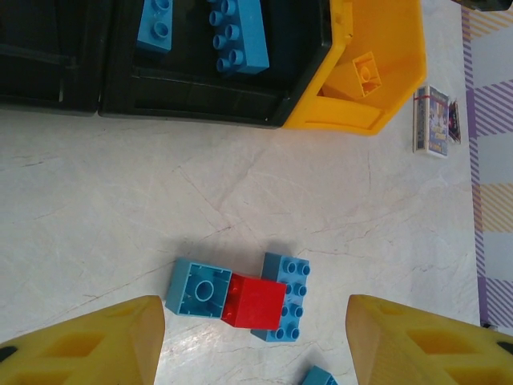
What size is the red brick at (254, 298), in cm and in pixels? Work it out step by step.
Actual size ≈ 3.3 cm
Opposite edges: (248, 328), (259, 278)
Size in the image = √((259 − 248)² + (328 − 278)²) = 51 px
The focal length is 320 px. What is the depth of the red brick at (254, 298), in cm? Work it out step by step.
Depth = focal length × actual size / size in the image = 320 × 3.3 / 51 = 20.7 cm
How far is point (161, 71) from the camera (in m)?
0.157
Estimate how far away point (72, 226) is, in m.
0.172
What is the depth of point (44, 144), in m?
0.164
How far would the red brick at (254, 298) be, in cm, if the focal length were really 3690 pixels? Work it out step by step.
Depth = focal length × actual size / size in the image = 3690 × 3.3 / 51 = 238.8 cm
